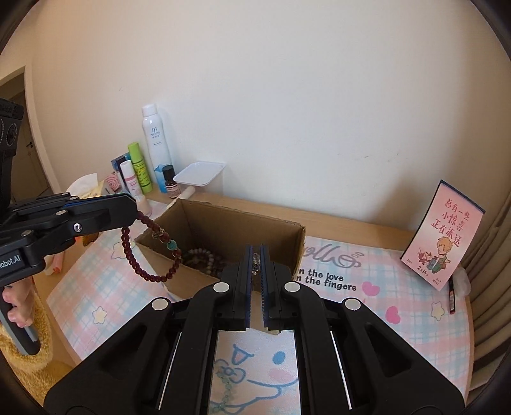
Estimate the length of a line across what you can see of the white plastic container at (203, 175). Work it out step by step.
True size ≈ 10.5 cm
Edges: (175, 175), (222, 178)
Size in the image = √((222 - 175)² + (178 - 175)²) = 47 px
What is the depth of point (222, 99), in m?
0.334
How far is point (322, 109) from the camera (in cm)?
29.2
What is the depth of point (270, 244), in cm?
23.5
